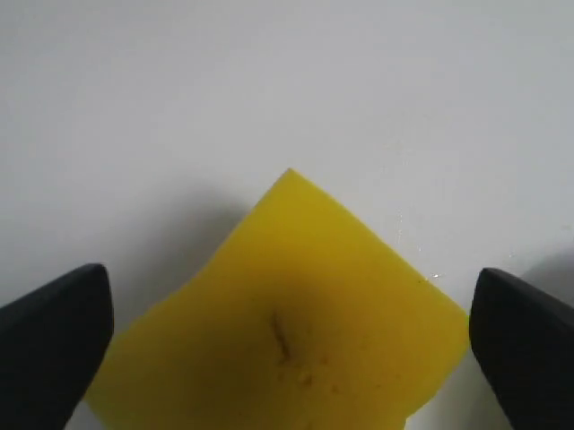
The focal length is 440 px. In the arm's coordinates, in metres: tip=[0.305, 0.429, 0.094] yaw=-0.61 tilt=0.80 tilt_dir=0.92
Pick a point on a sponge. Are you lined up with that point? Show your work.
Sponge: pixel (296, 296)
Where the gripper would land if it went straight down: (282, 340)
Error right in the picture ≈ 0.005 m
Error up in the picture ≈ 0.016 m
Picture right, in the arm's axes = (cos(yaw), sin(yaw)) = (cos(-0.61), sin(-0.61)) = (0.820, -0.573)
Picture up, in the arm's axes = (-sin(yaw), cos(yaw)) = (0.573, 0.820)
Move = error right × picture right + error up × picture up = 0.005 × (0.820, -0.573) + 0.016 × (0.573, 0.820) = (0.013, 0.010) m
Goal = tip + move = (0.305, 0.429) + (0.013, 0.010) = (0.318, 0.439) m
Distance to move = √(0.013² + 0.010²) = 0.016 m
Lined up (within 0.02 m)? 0.016 < 0.02, so yes
